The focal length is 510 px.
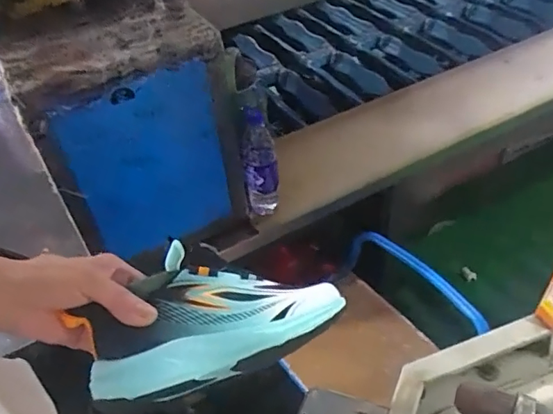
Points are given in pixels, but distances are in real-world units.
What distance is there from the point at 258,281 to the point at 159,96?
0.44 m

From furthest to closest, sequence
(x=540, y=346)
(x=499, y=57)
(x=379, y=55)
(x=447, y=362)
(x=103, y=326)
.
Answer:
(x=379, y=55) → (x=499, y=57) → (x=540, y=346) → (x=447, y=362) → (x=103, y=326)

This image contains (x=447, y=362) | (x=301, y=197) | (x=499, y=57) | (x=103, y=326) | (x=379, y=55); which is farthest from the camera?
(x=379, y=55)

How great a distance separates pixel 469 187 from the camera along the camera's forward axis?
193.4cm

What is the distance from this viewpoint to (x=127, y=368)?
38.1cm

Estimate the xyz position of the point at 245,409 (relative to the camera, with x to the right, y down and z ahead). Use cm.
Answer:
(-8.8, 57.8, 144.2)

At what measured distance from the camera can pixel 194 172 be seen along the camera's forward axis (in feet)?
2.94

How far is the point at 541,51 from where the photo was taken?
4.305 feet

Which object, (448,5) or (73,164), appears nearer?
(73,164)

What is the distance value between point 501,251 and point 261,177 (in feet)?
4.12

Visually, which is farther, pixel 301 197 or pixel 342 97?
pixel 342 97

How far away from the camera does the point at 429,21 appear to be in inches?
66.22

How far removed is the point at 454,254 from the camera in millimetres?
1928

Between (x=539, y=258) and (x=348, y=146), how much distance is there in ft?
3.30

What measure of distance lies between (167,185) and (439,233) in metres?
1.37

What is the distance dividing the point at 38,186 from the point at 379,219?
1216 millimetres

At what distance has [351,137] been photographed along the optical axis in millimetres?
1187

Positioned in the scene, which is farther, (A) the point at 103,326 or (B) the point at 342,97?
(B) the point at 342,97

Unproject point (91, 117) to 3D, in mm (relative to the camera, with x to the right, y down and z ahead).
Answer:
(-267, -130, 729)

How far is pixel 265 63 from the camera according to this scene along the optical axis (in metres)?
1.55

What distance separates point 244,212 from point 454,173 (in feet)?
2.17

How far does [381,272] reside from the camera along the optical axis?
1.82 meters

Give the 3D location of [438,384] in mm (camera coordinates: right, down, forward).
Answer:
(221, 242, 688)
